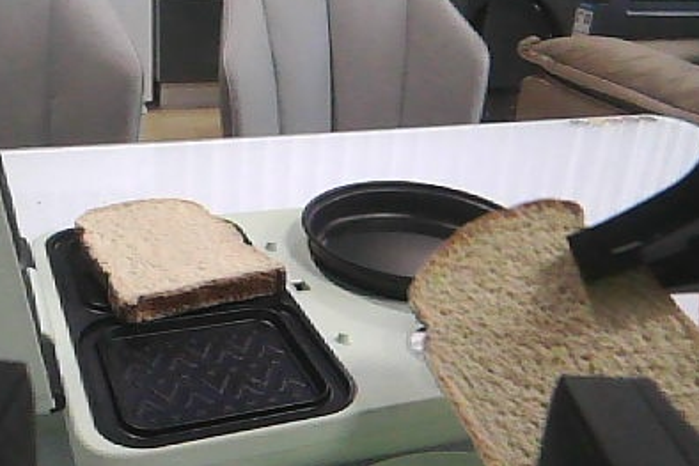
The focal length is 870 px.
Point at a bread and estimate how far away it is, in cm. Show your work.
Pixel: (502, 302)
Endpoints: (452, 401), (664, 291)
Apparent size = √((664 − 452)² + (401 − 291)²) = 239 px
Real size ≈ 10.2 cm
Distance = focal length × real size / apparent size = 870 × 10.2 / 239 = 37.1 cm
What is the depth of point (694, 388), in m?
0.353
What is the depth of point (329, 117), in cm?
150.4
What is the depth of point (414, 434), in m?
0.462
